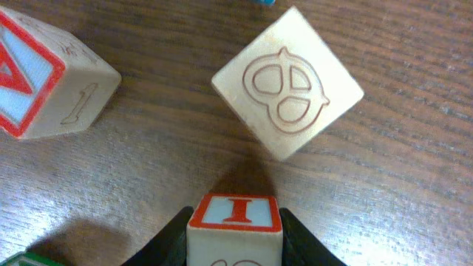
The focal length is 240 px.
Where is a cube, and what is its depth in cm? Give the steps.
Location: (233, 225)
Edges: (187, 229), (281, 229)
Apparent size = 281 - 187 = 94 px
True size ≈ 2.8 cm
Depth = focal length * true size / apparent size = 240 * 2.8 / 94 = 7.1 cm
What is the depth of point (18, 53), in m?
0.071
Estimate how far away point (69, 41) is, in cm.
8.9
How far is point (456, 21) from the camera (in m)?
0.089
